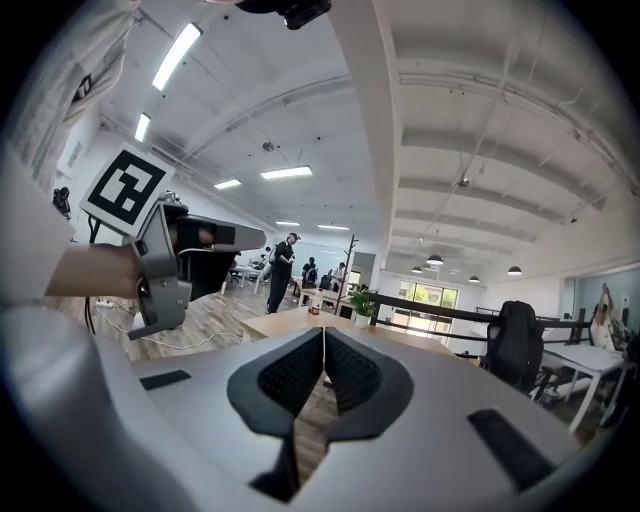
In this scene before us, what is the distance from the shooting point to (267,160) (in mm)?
3700

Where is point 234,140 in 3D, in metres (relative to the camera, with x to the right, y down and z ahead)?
(-2.232, -2.883, 2.938)

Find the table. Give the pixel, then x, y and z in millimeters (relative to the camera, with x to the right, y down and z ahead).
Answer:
(290, 322), at (-197, 410, 855)

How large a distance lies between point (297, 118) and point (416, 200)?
3.86 metres

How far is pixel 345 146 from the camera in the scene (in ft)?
9.23

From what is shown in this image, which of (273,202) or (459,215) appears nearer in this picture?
(459,215)

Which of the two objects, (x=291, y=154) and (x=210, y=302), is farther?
(x=291, y=154)

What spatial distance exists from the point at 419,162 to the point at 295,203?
481.4cm

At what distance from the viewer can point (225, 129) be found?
2401 mm

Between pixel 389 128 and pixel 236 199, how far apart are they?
20.335 ft

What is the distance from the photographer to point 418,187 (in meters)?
3.35

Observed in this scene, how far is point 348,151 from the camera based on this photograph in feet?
9.64

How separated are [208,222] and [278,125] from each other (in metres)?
3.60

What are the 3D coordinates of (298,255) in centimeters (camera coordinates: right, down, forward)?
(-115.3, 3.7, 701.0)

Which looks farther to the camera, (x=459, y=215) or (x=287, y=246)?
(x=459, y=215)

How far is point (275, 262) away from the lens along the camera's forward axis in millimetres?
2910

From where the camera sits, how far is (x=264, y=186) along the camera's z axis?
5.19m

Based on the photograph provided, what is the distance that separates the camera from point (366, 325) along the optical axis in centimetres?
108.2
